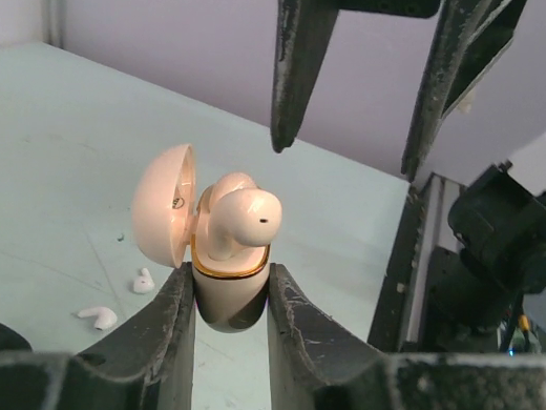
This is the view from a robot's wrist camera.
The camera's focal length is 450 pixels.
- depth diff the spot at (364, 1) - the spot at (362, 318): -250 millimeters
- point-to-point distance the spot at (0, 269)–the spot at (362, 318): 328 millimeters
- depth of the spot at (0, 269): 366 millimeters
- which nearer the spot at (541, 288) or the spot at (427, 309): The spot at (541, 288)
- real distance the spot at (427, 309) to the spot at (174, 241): 388 millimeters
